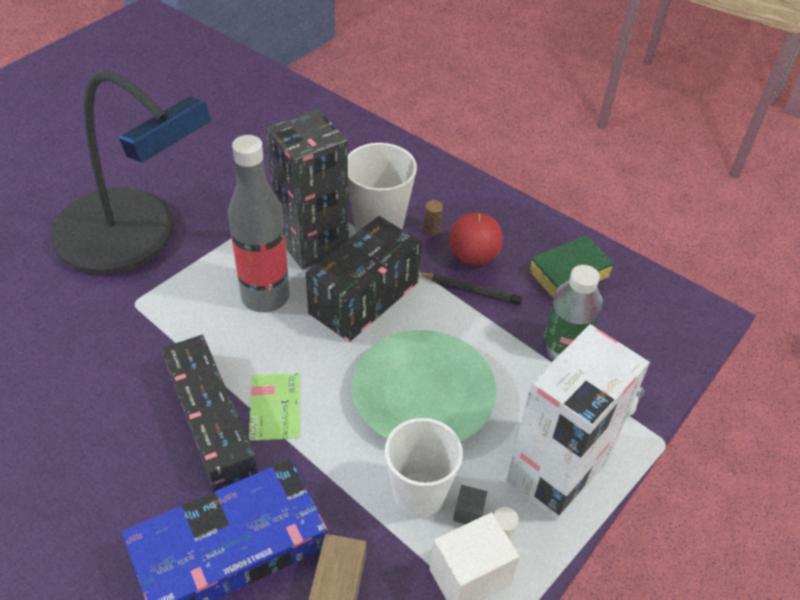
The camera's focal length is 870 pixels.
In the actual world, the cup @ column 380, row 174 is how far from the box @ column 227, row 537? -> 51.7 cm
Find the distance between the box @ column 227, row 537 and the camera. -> 81.2 cm
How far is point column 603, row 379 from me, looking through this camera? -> 77.8 cm
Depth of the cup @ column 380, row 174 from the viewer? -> 112.9 cm
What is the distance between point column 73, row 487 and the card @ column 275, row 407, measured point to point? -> 22.0 cm
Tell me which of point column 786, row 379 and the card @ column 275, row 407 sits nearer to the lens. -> the card @ column 275, row 407
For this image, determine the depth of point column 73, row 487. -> 88.2 cm
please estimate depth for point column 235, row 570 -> 79.2 cm
